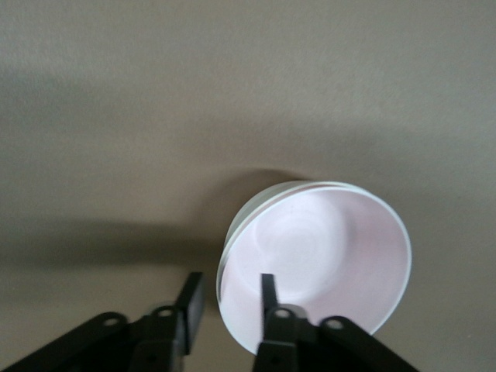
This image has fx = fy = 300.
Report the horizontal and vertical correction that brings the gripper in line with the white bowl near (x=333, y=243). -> 2.7 inches to the right; 0.8 inches up.
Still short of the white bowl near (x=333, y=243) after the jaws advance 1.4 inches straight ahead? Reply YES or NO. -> YES.
